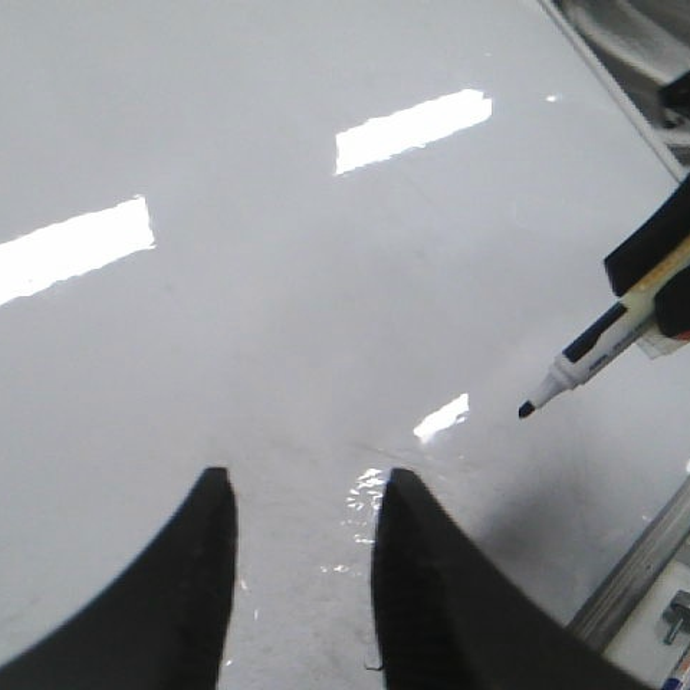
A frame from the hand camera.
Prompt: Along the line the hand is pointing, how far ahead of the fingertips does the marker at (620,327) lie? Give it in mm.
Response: Approx. 157mm.

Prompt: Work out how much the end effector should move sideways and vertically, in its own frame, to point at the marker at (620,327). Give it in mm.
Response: Right: 122mm / down: 28mm.

